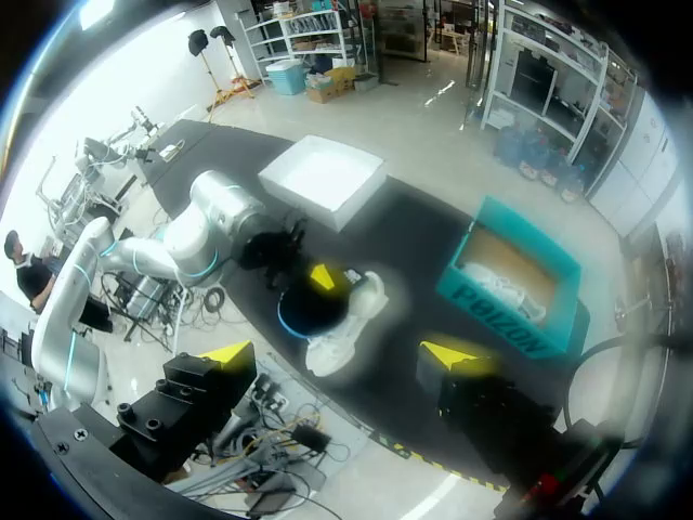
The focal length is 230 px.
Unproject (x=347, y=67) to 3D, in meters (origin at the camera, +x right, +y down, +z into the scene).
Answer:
(0.113, -2.794, 2.399)

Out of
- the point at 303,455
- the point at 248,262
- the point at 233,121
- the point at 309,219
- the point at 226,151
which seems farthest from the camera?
the point at 233,121

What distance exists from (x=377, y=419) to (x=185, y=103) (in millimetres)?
5170

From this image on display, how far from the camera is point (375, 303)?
1.845 feet

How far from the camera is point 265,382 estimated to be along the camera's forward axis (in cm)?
111.2

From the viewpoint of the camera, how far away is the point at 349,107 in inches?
100.60

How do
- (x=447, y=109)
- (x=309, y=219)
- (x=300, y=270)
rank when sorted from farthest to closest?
(x=447, y=109) → (x=309, y=219) → (x=300, y=270)

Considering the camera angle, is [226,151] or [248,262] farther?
[226,151]

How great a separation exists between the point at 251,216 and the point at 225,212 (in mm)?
59

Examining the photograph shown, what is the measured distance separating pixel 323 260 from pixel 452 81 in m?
4.381

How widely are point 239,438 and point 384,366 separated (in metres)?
0.982

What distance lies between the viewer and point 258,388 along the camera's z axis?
1.098m

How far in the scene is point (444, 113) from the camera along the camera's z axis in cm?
229.8

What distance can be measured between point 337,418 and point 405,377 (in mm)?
765

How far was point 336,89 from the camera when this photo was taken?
2594mm

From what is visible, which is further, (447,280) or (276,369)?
(276,369)

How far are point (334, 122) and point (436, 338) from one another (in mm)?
2679

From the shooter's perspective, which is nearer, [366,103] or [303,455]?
[303,455]

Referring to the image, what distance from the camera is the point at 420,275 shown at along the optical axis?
24.60 inches

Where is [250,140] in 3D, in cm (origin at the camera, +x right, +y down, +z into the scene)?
(-50.3, -69.4, 109.8)

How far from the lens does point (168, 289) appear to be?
1595mm

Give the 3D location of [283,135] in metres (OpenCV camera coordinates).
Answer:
(-0.690, -1.558, 2.453)

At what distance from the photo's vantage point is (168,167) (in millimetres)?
1223
